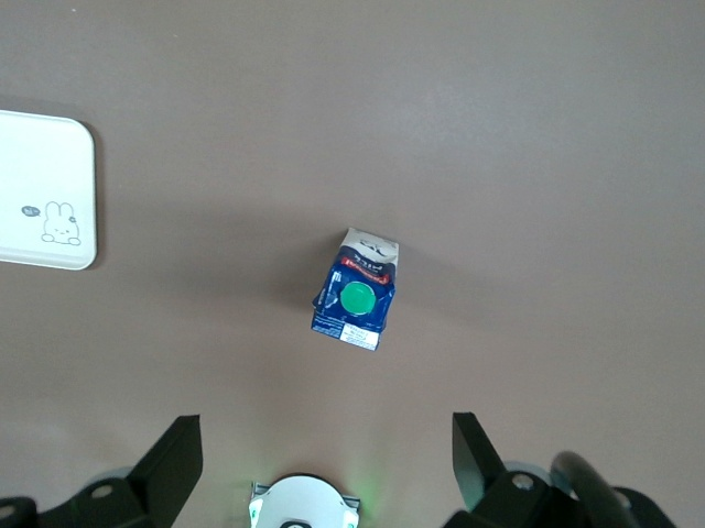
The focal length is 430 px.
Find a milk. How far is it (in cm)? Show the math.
Position in the image: (355, 296)
Opposite edges: (327, 277), (391, 299)
Size in pixels = sqrt((391 - 327)**2 + (299 - 277)**2) = 68 px
Physical size ~ 6.9 cm
Depth = focal length * physical size / size in pixels = 430 * 6.9 / 68 = 43.6 cm
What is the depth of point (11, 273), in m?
0.66
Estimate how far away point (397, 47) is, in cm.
55.5
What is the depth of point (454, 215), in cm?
60.5
